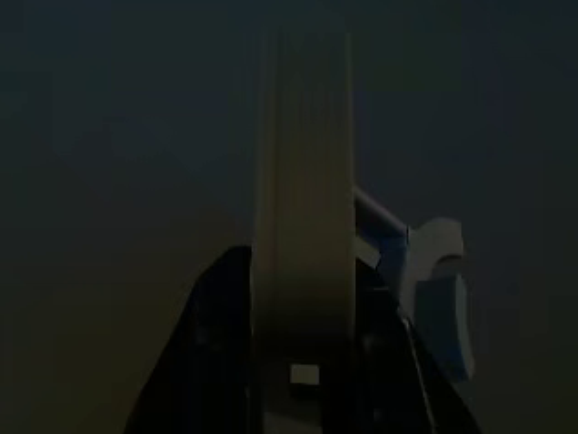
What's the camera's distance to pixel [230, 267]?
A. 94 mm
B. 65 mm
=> A
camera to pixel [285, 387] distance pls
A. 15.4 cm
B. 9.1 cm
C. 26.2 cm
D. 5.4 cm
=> B
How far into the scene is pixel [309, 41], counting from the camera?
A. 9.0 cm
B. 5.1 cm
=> A
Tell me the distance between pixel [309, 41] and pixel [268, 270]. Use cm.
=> 2.9 cm
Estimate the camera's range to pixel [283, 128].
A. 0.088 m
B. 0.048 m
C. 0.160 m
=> A
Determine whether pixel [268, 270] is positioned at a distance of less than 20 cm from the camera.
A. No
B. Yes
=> B
